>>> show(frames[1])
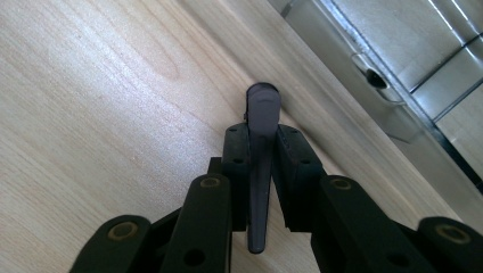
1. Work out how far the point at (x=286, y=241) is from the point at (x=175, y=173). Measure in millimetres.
62 millimeters
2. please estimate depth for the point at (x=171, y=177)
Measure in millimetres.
111 millimeters
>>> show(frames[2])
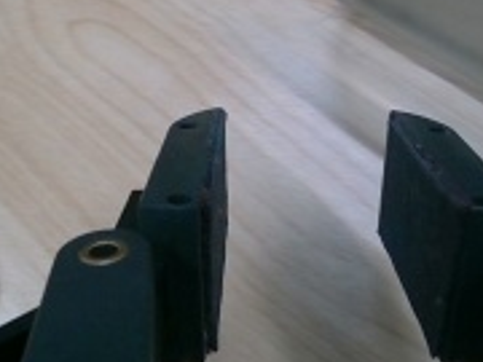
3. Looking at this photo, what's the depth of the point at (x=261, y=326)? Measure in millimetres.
115 millimeters
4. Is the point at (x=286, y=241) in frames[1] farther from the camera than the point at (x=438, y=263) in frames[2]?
yep
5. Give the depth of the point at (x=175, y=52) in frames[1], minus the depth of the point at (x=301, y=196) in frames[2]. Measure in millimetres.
-27 millimeters
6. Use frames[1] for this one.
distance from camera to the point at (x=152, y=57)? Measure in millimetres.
100 millimeters
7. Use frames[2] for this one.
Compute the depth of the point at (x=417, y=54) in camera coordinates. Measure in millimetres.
140 millimeters
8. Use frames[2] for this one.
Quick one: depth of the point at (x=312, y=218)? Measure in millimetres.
124 millimeters
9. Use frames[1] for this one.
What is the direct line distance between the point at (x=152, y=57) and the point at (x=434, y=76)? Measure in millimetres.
116 millimeters
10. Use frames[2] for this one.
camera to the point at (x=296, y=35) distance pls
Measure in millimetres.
149 millimeters
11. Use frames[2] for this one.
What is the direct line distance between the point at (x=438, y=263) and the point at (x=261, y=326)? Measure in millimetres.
46 millimeters
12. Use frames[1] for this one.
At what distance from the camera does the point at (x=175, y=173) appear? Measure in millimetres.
111 millimeters
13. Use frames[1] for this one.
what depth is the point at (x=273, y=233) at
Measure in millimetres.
118 millimeters
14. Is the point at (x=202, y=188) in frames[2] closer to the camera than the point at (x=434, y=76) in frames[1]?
yep
